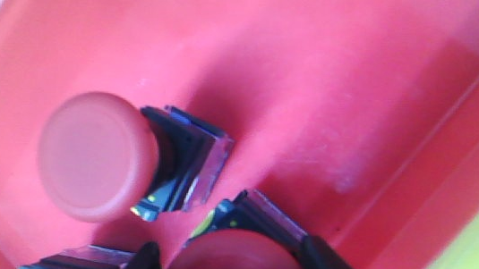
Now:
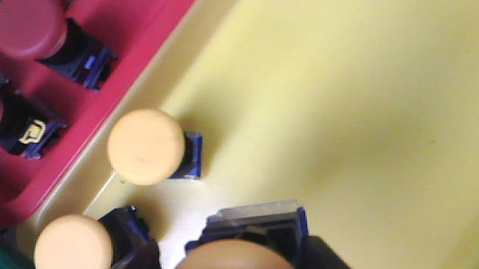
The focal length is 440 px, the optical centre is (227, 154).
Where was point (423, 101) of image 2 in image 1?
out of view
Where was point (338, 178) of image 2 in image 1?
out of view
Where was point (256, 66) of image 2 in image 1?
out of view
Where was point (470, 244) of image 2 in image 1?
out of view
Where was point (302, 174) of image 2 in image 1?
out of view
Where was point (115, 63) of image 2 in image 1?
hidden
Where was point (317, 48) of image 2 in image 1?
out of view
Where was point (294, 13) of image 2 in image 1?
out of view
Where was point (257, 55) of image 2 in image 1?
out of view
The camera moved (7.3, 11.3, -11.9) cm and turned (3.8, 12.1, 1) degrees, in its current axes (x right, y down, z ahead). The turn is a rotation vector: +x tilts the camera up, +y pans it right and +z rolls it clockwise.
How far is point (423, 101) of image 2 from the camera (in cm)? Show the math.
Same point in image 1: out of view, so can't triangulate
Estimated depth ~ 27.9 cm
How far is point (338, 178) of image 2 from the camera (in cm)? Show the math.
Same point in image 1: out of view, so can't triangulate
Estimated depth ~ 28.0 cm
